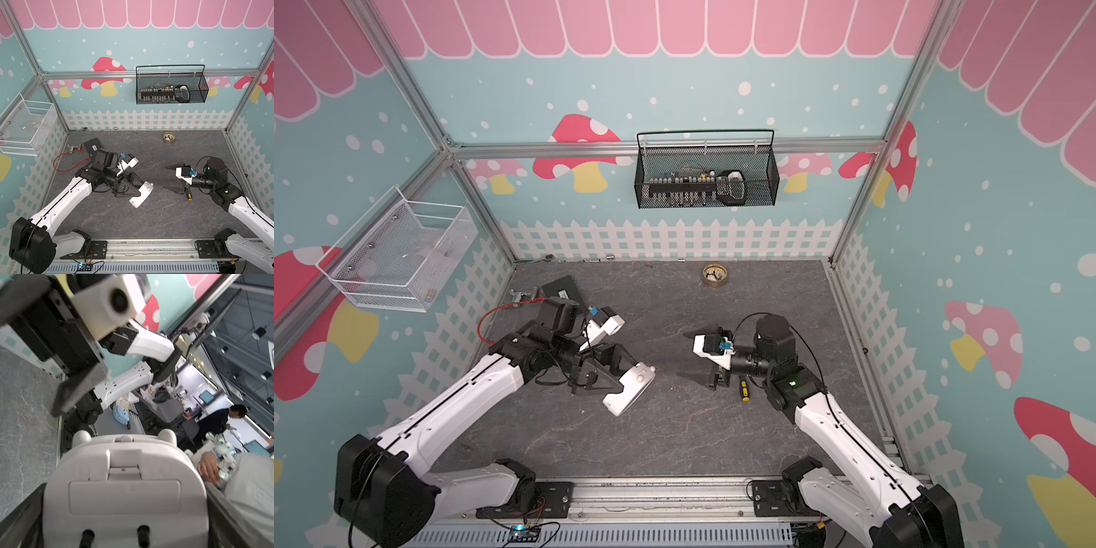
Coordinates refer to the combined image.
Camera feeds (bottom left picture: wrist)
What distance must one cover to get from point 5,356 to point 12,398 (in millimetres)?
179

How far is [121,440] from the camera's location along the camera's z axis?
0.10 meters

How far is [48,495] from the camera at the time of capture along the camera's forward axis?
81 mm

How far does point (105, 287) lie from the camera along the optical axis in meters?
0.14

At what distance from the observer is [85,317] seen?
17.7 centimetres

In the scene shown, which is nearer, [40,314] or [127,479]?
[127,479]

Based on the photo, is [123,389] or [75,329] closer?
[75,329]

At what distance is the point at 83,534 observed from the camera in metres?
0.08

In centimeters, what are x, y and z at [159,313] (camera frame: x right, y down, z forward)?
(9.1, -38.5, 64.8)

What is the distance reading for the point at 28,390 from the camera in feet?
1.51

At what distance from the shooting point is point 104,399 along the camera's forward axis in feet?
1.58

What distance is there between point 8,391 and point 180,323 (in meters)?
0.71

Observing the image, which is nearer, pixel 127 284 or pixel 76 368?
pixel 127 284

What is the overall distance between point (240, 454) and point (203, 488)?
0.95 meters

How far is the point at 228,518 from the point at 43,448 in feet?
1.41

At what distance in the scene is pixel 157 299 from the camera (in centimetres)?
61.0

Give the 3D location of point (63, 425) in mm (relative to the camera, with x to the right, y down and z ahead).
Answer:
(-243, 45, 483)
